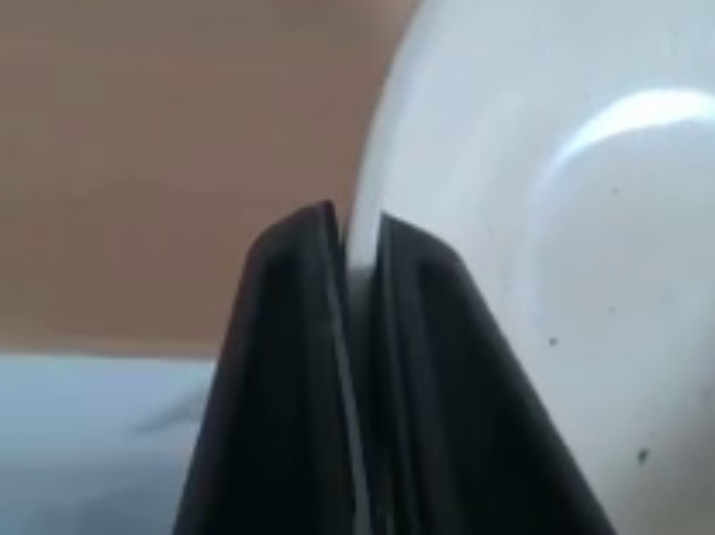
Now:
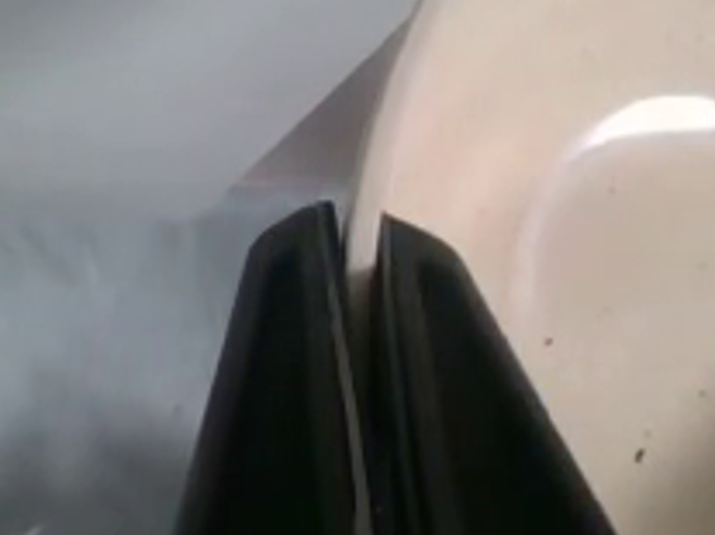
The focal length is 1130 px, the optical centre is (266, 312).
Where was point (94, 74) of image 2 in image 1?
out of view
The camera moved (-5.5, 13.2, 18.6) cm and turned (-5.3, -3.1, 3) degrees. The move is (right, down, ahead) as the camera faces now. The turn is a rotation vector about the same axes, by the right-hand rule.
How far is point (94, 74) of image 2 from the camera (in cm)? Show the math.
Same point in image 1: out of view, so can't triangulate
Estimated depth ≈ 43.1 cm
